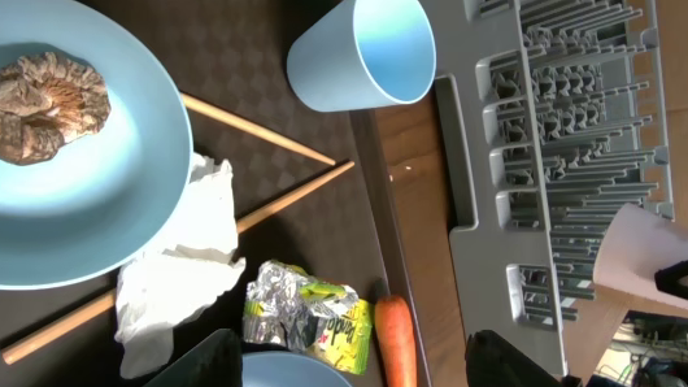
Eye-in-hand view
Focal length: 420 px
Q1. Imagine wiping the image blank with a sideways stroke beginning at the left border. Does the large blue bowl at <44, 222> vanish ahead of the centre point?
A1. yes

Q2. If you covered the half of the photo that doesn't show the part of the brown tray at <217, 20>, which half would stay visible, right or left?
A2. left

